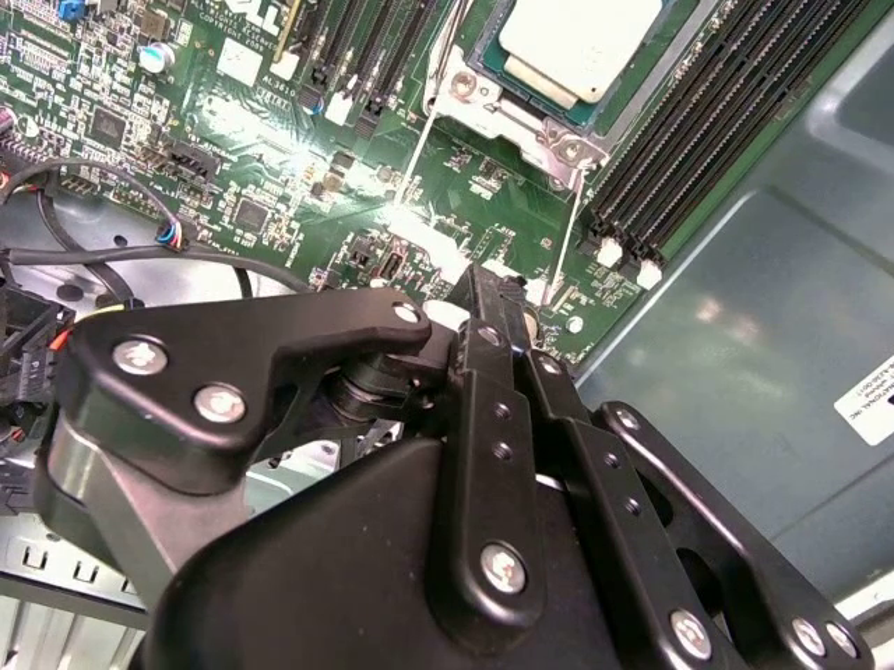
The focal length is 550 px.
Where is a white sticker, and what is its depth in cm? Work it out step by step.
Position in the image: (240, 63)
Edge pixels: (221, 54), (259, 72)
Apparent size = sqrt((259 - 221)^2 + (72 - 54)^2) = 42 px
Physical size ≈ 1.4 cm
Distance from the camera = focal length * physical size / apparent size = 550 * 1.4 / 42 = 18.3 cm
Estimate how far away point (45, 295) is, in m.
0.247
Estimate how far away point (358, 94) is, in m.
0.191
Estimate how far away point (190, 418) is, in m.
0.066
